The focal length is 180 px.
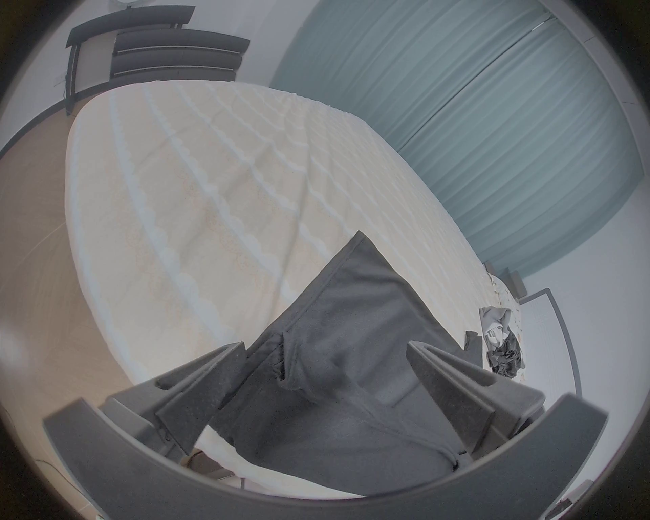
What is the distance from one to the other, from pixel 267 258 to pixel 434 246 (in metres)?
0.531

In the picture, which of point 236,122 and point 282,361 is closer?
point 282,361

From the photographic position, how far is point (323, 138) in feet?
1.417

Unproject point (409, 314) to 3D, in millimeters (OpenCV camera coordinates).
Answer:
(141, 90, 264)

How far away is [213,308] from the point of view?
0.131 meters

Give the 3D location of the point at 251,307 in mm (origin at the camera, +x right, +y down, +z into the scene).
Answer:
(-66, 43, 150)

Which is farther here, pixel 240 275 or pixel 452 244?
pixel 452 244

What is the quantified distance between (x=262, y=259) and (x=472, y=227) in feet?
6.007

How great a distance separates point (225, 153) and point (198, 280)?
7.74 inches

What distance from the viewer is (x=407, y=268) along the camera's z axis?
1.108 feet

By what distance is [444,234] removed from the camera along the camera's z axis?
2.209ft

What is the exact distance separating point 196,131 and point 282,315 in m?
0.307

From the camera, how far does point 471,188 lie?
1145 millimetres

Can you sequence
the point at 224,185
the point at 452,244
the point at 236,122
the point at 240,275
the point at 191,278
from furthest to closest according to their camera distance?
the point at 452,244, the point at 236,122, the point at 224,185, the point at 240,275, the point at 191,278

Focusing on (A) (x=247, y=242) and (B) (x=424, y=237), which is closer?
(A) (x=247, y=242)

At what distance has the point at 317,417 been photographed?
4.77 inches

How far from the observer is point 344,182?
0.359 meters

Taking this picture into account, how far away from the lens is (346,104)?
131.0 cm

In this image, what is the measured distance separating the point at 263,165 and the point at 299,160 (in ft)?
0.265

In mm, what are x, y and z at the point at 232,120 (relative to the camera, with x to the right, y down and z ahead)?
(-180, -278, 265)

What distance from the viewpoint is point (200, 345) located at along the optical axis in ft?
0.369

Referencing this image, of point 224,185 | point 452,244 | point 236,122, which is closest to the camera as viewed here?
point 224,185

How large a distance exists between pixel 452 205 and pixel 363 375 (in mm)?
1701
